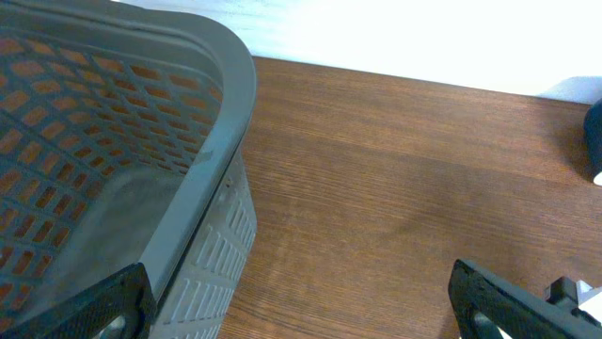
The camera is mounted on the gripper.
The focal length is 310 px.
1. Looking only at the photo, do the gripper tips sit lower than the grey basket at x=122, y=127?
Yes.
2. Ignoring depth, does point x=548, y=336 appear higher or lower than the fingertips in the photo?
In the photo, point x=548, y=336 appears lower than the fingertips.
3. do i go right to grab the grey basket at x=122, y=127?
no
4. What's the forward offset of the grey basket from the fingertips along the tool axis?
Looking down the gripper's axis, the fingertips are behind the grey basket by 28.1 cm.
